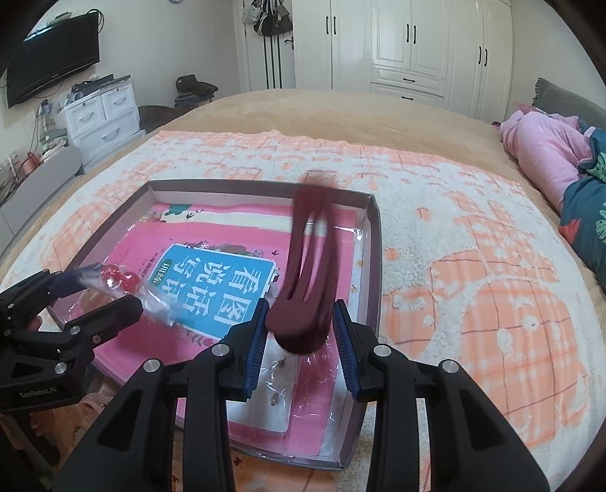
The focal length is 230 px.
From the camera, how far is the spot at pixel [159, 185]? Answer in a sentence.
The spot at pixel [159, 185] is at a depth of 27.4 centimeters.
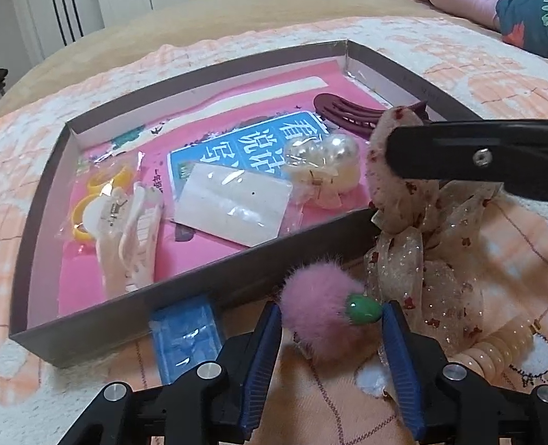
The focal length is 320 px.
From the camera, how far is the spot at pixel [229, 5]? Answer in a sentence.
The spot at pixel [229, 5] is at a depth of 83.1 centimeters.
